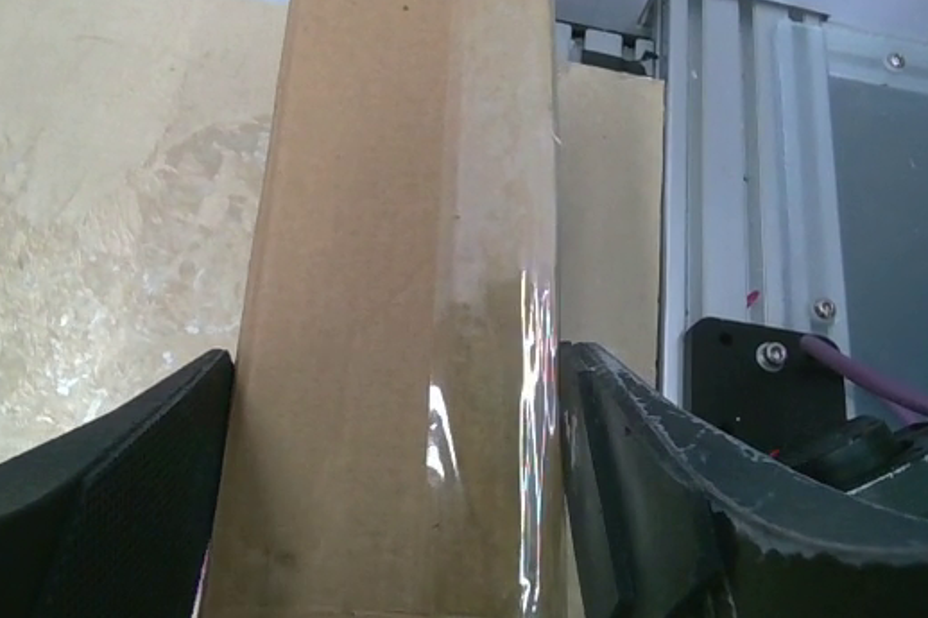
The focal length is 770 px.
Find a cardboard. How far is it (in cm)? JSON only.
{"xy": [389, 500], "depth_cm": 12.0}
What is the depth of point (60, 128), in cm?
35.5
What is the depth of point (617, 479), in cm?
10.7
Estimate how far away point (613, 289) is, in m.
0.357
